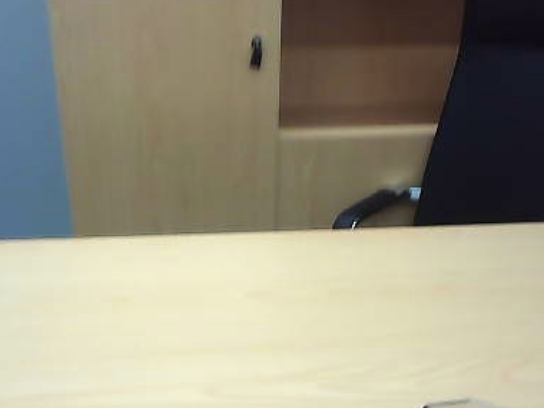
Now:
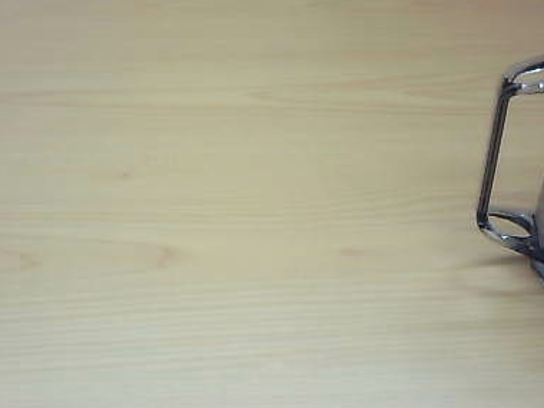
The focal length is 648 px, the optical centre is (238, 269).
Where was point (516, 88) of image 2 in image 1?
out of view
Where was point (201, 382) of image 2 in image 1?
out of view
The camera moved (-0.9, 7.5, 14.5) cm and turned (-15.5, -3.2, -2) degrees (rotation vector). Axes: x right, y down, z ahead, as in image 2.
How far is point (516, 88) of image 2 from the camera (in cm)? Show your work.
In image 1: out of view, so can't triangulate
Depth ≈ 26.4 cm
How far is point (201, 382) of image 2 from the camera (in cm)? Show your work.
In image 1: out of view, so can't triangulate
Depth ≈ 26.6 cm
